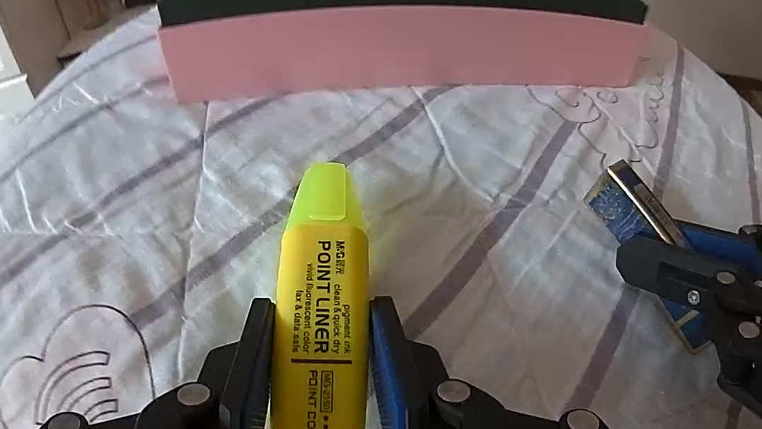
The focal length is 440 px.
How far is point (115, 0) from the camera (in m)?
1.053
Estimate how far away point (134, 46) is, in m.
0.268
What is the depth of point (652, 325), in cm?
11.7
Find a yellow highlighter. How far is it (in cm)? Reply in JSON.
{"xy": [318, 386], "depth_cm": 9.8}
